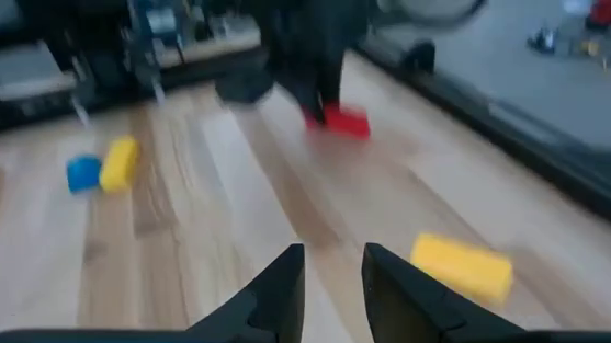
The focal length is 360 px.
(1) To bring the small blue block at (85, 164) to the middle of the view, should the viewport pan left or right?
Solution: left
(2) Compared with panning right, does panning the camera left carry more or less chance of the small blue block at (85, 164) blocking the middle of the view?
Solution: more
